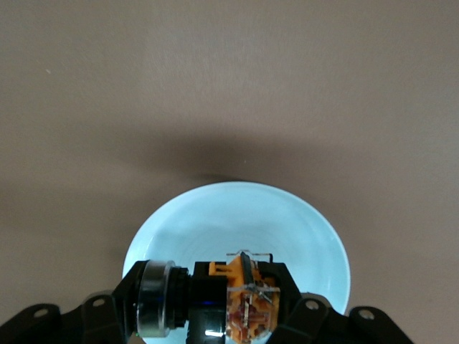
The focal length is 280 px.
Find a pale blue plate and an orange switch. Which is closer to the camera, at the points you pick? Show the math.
Pale blue plate: pixel (287, 223), depth ≈ 23.0 cm
Orange switch: pixel (239, 298), depth ≈ 12.3 cm
Comparison: 12.3 < 23.0
Answer: orange switch
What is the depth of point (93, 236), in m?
0.234
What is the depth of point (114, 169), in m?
0.222
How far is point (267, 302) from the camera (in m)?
0.118
